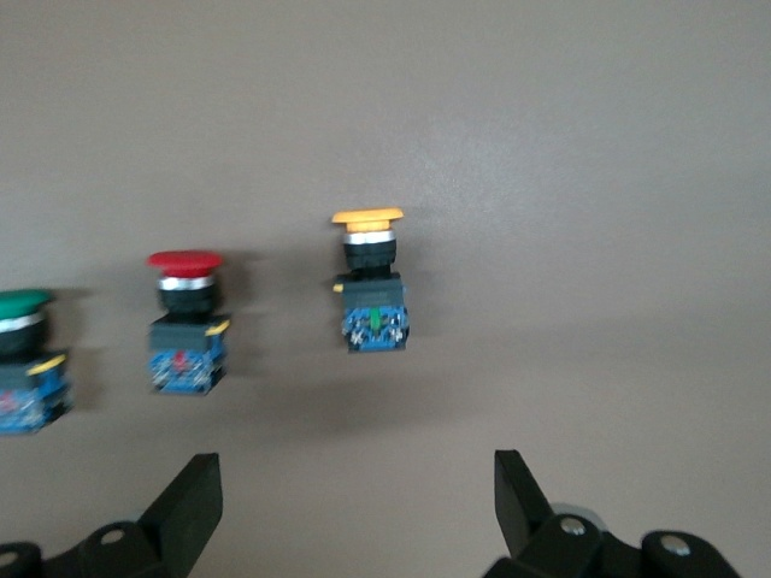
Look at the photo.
Query: How far left or right, up or down, and forward or back must the fingertips move to reach the yellow button located at column 370, row 283? Reply in plain English.
Result: 0.1 inches to the right, 2.1 inches up and 4.1 inches forward in the gripper frame.
